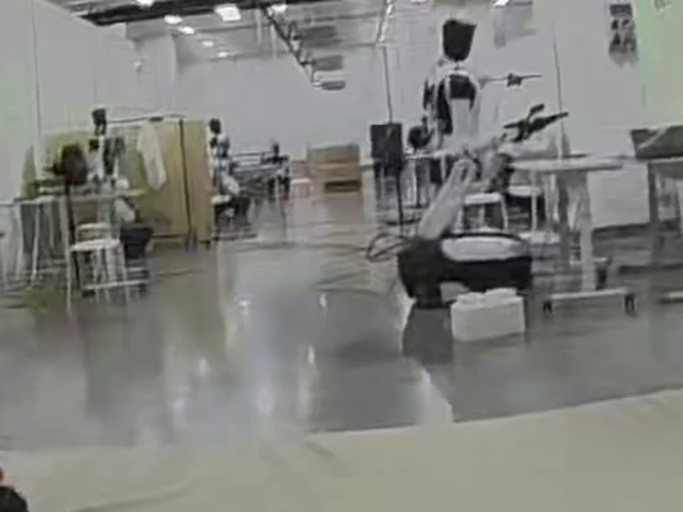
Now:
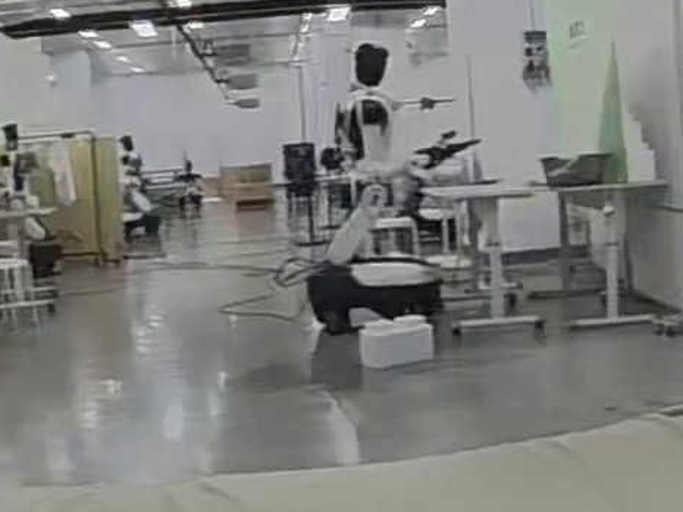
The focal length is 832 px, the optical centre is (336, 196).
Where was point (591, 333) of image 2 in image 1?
[681, 306]
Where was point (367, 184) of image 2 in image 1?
[456, 159]
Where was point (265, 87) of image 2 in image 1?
[351, 68]
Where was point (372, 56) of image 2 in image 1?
[458, 32]
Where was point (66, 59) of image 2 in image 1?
[152, 45]
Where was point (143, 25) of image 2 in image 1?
[227, 9]
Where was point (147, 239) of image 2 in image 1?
[236, 221]
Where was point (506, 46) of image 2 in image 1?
[591, 20]
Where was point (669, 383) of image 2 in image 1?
out of view
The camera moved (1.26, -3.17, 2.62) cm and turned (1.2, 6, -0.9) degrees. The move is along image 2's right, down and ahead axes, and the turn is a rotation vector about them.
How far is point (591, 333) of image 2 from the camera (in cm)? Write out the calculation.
Match in image 1: (681, 306)
Lens distortion: too large to triangulate
Depth by eye ≈ 390.8 cm
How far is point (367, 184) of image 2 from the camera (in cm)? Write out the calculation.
Match in image 1: (456, 159)
Lens distortion: small
With the camera's turn undone = (456, 159) rotated by (-1.2, -6, 0.9) degrees = (368, 178)
Shift in y = 178 - 184 = -6 px, too small to triangulate
Depth by eye ≈ 448.6 cm
